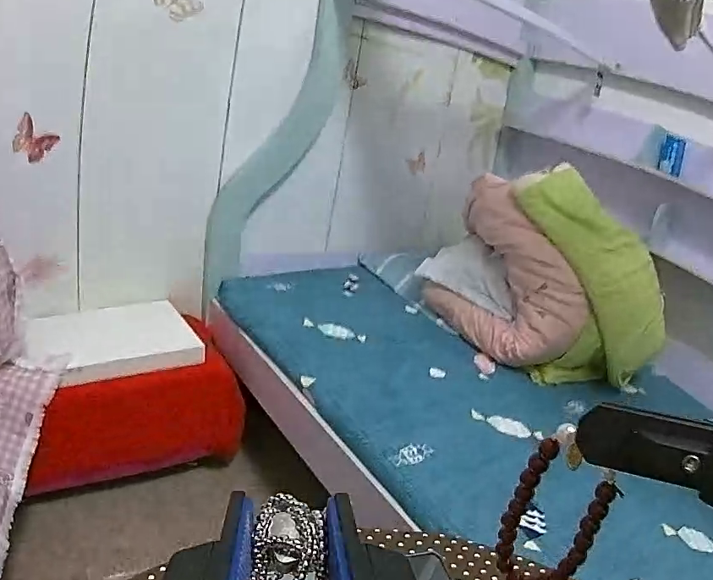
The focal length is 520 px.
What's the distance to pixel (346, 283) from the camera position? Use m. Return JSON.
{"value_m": 1.67}
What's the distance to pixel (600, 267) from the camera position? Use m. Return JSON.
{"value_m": 1.28}
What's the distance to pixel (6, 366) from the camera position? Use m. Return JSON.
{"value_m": 0.97}
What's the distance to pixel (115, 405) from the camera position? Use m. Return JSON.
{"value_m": 1.09}
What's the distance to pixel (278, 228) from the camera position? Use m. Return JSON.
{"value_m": 1.59}
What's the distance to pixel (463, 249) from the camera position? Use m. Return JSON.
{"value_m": 1.53}
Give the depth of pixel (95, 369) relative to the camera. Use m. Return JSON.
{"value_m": 1.09}
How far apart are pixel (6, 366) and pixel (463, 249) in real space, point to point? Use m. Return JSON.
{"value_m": 1.27}
